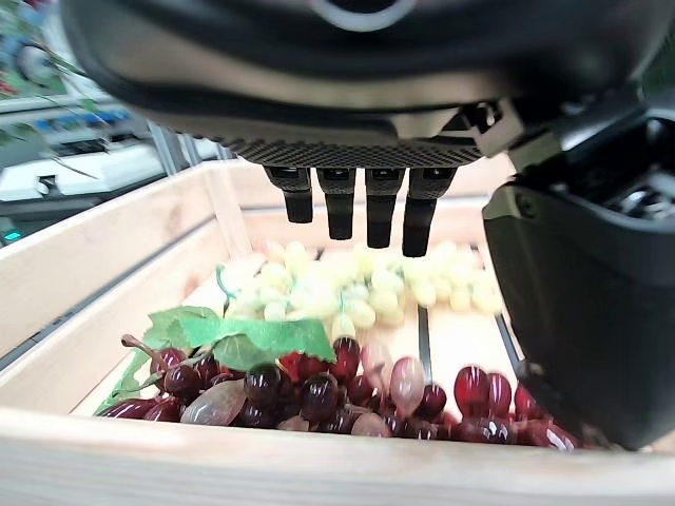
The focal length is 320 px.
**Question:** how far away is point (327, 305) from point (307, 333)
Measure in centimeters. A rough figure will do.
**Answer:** It comes to 9cm.

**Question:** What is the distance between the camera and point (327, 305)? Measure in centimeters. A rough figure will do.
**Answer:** Looks like 25cm.

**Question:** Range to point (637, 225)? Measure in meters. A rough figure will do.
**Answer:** Roughly 0.04m.

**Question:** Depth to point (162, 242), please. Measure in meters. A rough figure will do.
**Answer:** The camera is 0.31m from point (162, 242).

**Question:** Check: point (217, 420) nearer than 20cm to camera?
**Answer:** Yes

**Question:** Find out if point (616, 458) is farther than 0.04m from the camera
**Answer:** Yes

